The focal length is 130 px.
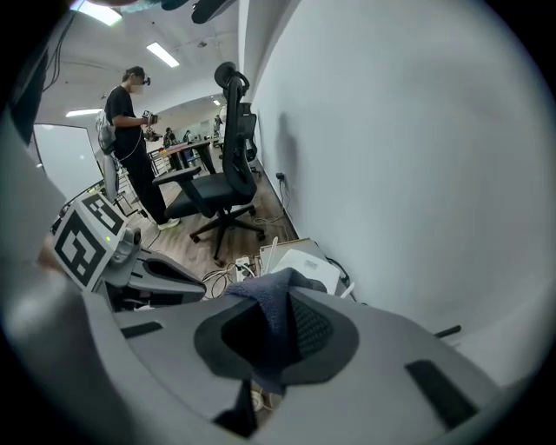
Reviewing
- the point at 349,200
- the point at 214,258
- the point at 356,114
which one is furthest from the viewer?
the point at 214,258

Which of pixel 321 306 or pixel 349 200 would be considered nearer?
pixel 321 306

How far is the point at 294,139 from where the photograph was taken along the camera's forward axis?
63.6cm

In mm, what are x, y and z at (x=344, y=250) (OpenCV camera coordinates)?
(216, 98, 413)

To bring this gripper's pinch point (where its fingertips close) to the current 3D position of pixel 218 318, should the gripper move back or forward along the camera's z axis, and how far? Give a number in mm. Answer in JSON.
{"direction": "back", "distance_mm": 54}

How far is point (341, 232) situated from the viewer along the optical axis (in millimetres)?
410

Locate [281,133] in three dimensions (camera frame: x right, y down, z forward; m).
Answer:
(0.009, -0.617, 0.811)

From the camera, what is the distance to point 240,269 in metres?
0.67

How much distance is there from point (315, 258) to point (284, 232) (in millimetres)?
705

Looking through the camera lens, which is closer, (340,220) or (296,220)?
(340,220)

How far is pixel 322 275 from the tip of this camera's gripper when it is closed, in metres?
0.29

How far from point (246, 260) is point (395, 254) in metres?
0.68

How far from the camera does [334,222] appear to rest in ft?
1.48

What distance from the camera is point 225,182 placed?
821 millimetres

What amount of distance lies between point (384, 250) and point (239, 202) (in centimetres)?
74.8

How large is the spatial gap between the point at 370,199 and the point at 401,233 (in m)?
0.10

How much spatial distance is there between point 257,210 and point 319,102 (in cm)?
116.0

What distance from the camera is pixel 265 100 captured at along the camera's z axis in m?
1.03

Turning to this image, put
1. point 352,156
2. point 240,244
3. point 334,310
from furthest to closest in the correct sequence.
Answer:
point 240,244 > point 352,156 > point 334,310

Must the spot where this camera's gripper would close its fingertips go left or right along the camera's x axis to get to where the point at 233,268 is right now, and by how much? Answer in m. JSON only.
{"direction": "left", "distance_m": 0.318}

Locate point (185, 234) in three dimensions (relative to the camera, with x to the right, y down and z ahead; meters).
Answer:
(-0.979, 0.126, 1.174)

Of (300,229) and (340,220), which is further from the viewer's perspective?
(300,229)

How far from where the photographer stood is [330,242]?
49.9 cm

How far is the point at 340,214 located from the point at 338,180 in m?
0.11

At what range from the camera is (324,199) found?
1.585ft

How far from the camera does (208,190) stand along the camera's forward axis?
0.75 m

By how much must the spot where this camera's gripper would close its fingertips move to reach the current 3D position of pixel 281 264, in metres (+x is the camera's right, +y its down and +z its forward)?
(0.011, 0.074, 0.272)
